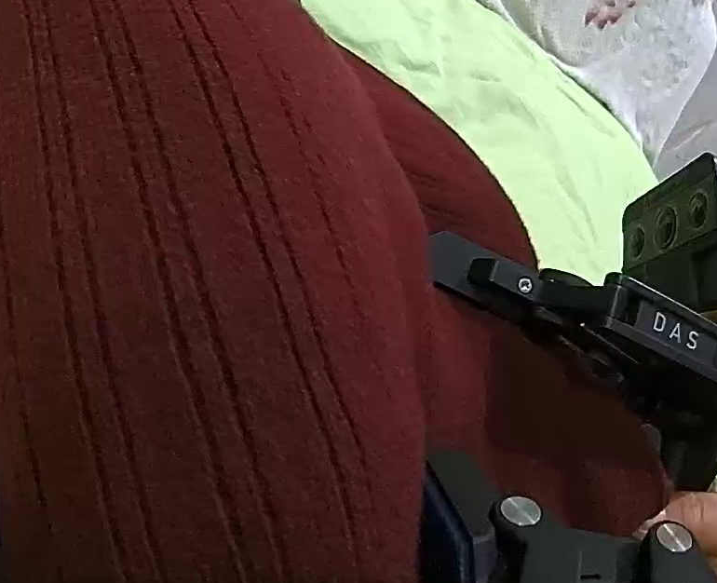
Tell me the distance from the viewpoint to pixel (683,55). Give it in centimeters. around 86.2 centimeters
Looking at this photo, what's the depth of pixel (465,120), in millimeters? around 438 millimeters
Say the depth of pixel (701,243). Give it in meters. around 0.203 meters
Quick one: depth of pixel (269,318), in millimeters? around 76 millimeters
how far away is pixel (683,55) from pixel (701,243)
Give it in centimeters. around 89.4 centimeters
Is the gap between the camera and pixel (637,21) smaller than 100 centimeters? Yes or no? yes
